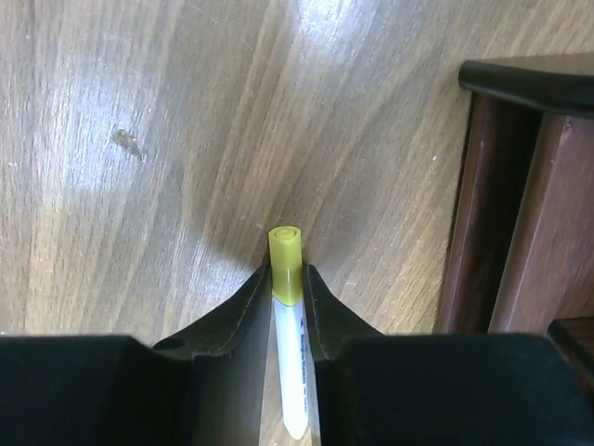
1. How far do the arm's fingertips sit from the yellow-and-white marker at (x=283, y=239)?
20 mm.
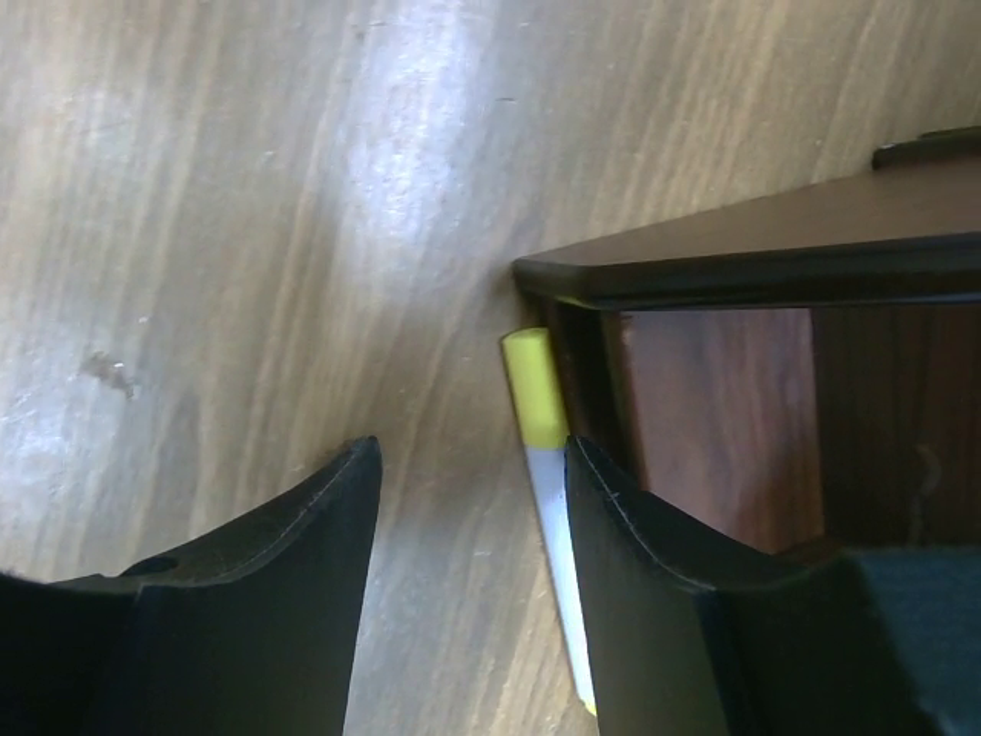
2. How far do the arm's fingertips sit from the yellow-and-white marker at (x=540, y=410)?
22 mm.
